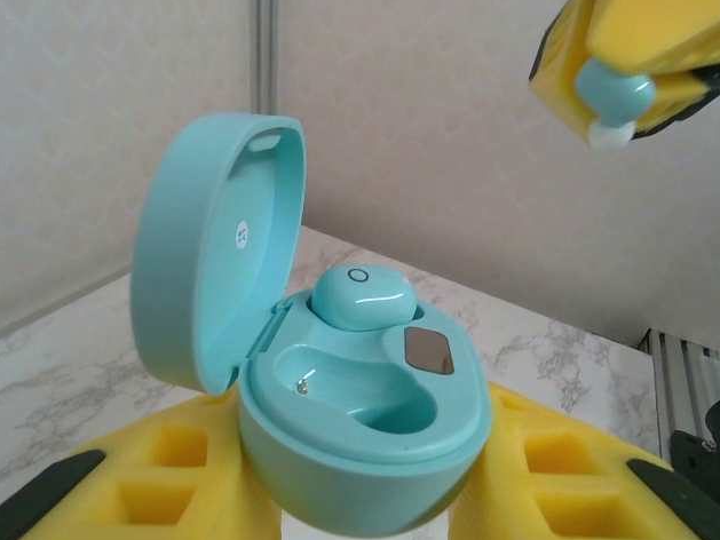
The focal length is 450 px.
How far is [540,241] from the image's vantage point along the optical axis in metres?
0.705

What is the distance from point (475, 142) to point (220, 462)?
2.259ft

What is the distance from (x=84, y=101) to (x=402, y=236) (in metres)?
0.519

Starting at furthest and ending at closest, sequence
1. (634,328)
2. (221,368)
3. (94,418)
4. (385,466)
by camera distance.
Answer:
(634,328) → (94,418) → (221,368) → (385,466)

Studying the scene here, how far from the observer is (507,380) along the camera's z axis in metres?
0.554

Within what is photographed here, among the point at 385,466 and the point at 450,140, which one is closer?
the point at 385,466

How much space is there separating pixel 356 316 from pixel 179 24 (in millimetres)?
673

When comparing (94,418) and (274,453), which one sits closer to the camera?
(274,453)

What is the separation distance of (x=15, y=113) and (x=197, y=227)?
0.556m

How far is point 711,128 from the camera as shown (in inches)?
21.46

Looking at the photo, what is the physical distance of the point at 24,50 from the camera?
18.07 inches

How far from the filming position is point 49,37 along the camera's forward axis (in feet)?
1.559

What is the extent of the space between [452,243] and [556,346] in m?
0.247

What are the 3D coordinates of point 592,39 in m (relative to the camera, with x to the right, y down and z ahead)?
(0.062, -0.061, 0.117)

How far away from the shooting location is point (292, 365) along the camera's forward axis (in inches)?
3.21

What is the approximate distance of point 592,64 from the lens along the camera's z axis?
122 mm

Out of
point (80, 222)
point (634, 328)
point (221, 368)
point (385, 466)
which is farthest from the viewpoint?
point (634, 328)

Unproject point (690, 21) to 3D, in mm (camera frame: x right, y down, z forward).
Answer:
(83, -62, 111)

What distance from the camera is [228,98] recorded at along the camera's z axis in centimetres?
75.0

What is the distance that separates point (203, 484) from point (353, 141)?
30.16 inches

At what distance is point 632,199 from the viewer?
0.619 meters

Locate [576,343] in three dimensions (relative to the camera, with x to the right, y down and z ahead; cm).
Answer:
(30.8, 10.5, 63.1)

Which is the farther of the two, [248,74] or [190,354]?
[248,74]
